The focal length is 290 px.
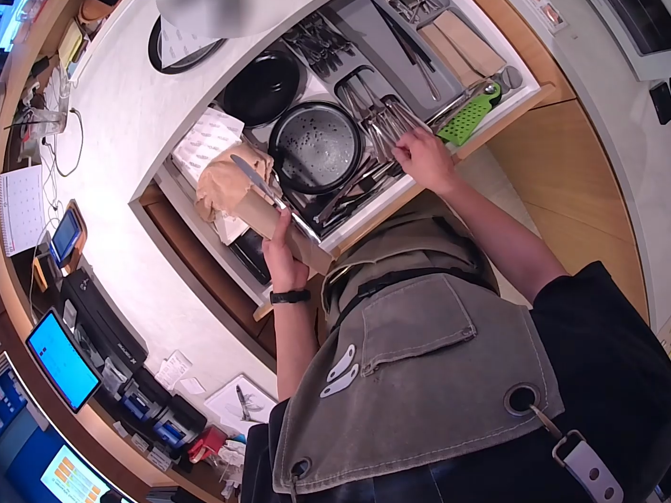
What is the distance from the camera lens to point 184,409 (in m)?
0.699

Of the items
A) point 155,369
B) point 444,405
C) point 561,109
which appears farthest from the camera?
point 155,369

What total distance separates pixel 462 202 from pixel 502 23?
1.576 feet

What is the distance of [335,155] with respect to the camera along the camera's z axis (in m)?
0.642

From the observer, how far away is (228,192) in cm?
68.3

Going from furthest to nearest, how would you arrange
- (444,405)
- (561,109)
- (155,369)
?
1. (155,369)
2. (561,109)
3. (444,405)

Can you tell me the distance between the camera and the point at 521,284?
35.3 centimetres

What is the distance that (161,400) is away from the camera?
2.212ft

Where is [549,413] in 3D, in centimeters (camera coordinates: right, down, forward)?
(13.1, 10.6, 12.6)

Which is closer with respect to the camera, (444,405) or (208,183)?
(444,405)

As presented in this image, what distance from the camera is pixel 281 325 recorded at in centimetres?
46.6

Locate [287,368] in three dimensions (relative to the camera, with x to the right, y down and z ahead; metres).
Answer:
(-0.083, 0.189, 0.447)

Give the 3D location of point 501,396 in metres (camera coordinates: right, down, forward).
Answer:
(0.112, 0.103, 0.161)

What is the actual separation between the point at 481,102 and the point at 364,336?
1.840 ft

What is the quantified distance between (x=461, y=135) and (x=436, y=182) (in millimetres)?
157

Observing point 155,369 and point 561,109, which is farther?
point 155,369

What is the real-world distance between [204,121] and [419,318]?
26.21 inches

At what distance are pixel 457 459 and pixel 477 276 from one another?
0.987ft

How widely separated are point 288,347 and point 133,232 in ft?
1.487

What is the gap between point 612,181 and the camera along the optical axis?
17.80 inches

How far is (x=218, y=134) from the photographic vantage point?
2.108 ft

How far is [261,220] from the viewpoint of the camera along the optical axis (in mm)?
490
